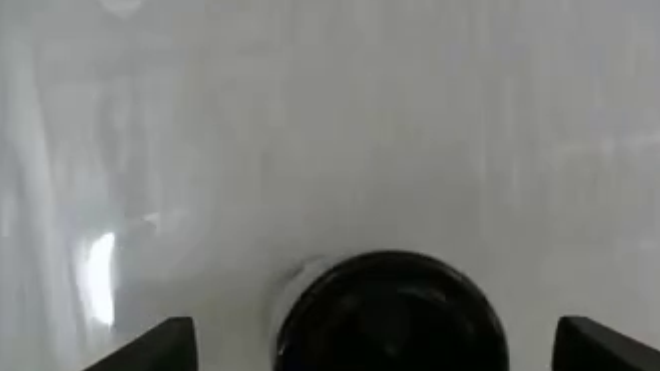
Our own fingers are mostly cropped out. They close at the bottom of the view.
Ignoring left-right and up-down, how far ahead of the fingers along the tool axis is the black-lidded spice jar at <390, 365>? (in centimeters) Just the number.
1.2
